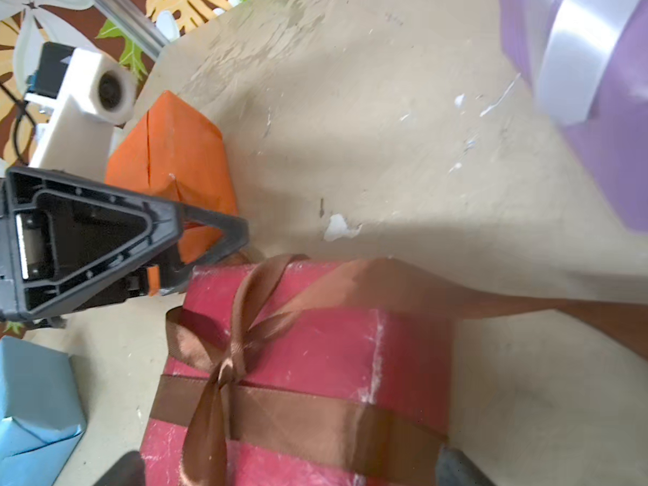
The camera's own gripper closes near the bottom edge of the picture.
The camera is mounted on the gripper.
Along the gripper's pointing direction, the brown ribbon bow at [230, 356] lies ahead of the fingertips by 67 mm.
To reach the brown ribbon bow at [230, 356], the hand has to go left.
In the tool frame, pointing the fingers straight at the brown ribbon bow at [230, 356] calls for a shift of 27 mm to the left and 20 mm down.
